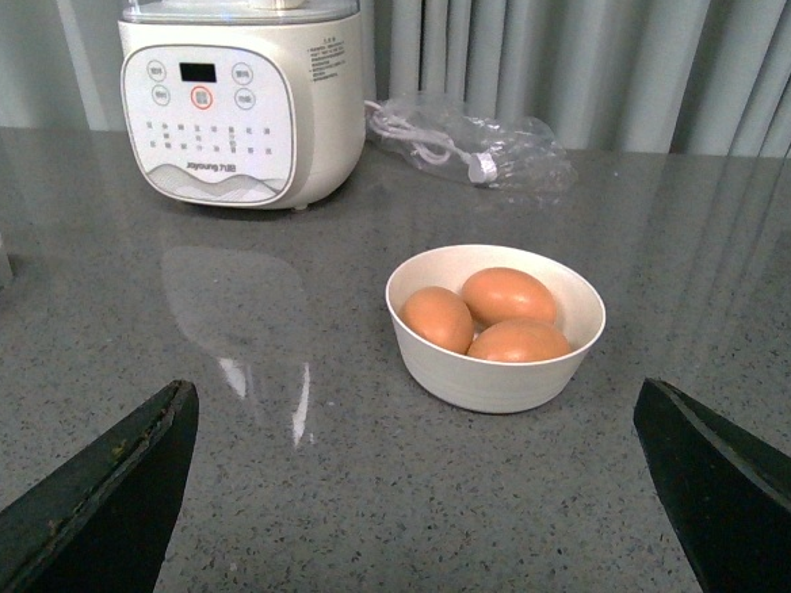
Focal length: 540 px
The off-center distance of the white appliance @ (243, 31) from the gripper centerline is 9.9 cm left.
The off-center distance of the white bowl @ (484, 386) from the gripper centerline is 5.1 cm right.
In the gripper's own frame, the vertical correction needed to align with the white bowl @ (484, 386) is 10.9 cm down.
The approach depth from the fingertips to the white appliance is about 36.3 cm.
